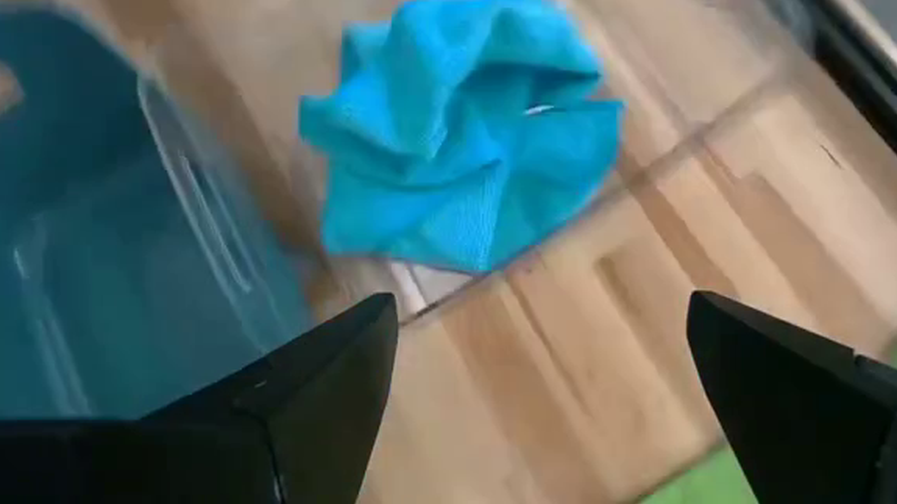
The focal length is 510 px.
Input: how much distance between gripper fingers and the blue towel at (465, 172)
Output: Around 7.3 in
